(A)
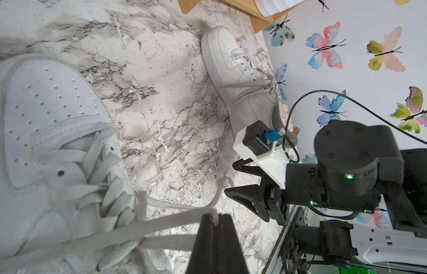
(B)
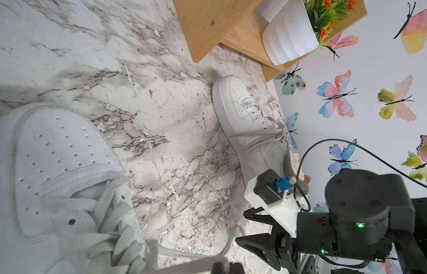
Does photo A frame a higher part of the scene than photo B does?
No.
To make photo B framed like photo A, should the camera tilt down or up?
Down.
